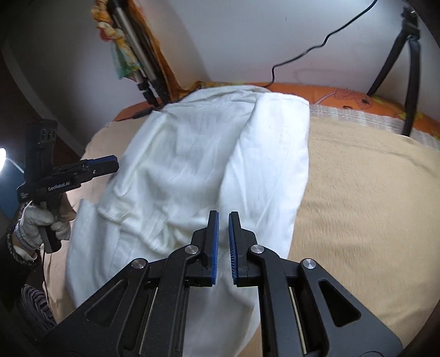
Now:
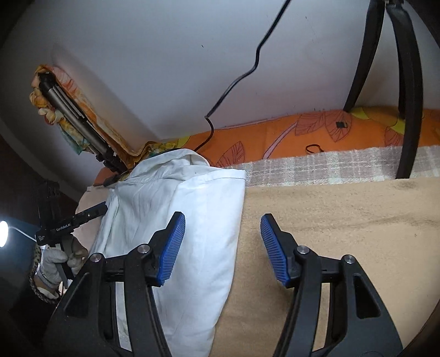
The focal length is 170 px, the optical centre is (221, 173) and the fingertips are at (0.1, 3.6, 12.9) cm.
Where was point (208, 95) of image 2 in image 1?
[278, 54]
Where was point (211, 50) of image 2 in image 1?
[290, 25]
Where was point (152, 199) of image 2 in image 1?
[222, 112]
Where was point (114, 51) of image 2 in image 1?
out of view
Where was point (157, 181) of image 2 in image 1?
[226, 102]
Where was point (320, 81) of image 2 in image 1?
[356, 70]
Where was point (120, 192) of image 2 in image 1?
[171, 111]
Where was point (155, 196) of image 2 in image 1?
[226, 111]
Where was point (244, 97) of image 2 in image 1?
[303, 63]
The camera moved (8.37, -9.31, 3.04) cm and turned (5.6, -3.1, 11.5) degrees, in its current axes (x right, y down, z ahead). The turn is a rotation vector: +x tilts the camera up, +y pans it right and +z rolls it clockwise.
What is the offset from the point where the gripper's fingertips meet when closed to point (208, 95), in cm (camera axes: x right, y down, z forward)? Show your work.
In image 1: (278, 54)
Lens distortion: too large to triangulate
Estimated depth ≈ 20.6 cm
Right of the camera ≈ -1.6 cm
Down from the camera ≈ -10.3 cm
From the fingertips = (right, down, depth) - fingertips = (-1.6, -10.3, 20.6) - (0.1, 3.6, 12.9) = (-1.7, -13.9, 7.7) cm
Is that point where the fingertips would close? no
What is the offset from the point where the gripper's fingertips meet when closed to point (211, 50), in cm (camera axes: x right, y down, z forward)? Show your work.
In image 1: (290, 25)
Lens distortion: too large to triangulate
Estimated depth ≈ 15.0 cm
Right of the camera ≈ -1.0 cm
Down from the camera ≈ -13.6 cm
From the fingertips = (right, down, depth) - fingertips = (-1.0, -13.6, 15.0) - (0.1, 3.6, 12.9) = (-1.1, -17.2, 2.1) cm
Is that point where the fingertips would close? no
